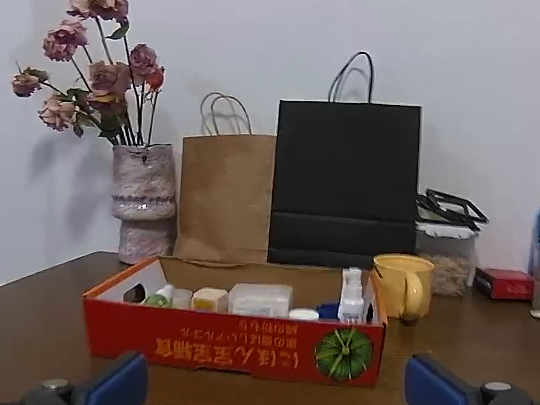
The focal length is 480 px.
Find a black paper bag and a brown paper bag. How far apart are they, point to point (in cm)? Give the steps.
Black paper bag: pixel (344, 182), depth ≈ 81.3 cm
Brown paper bag: pixel (226, 195), depth ≈ 91.8 cm
Gap across the image ≈ 21.5 cm
Depth gap = 91.8 − 81.3 = 10.5 cm
Total distance = √(gap across the image² + depth gap²) = √(21.5² + 10.5²) = 23.9 cm
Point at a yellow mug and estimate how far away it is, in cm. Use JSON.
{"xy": [402, 291], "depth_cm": 68.0}
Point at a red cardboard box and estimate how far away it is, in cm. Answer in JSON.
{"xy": [232, 348], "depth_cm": 48.8}
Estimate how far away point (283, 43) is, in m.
0.90
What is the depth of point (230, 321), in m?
0.48
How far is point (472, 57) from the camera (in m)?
0.82
